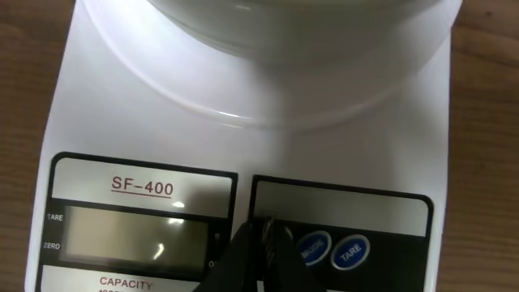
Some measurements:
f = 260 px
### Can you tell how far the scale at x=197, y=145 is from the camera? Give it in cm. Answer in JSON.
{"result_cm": 9.7}

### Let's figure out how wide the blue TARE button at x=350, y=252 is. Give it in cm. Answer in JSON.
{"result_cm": 1.6}

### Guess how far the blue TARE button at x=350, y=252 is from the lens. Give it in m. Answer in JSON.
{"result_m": 0.097}

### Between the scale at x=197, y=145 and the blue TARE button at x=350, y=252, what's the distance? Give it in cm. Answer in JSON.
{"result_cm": 6.9}

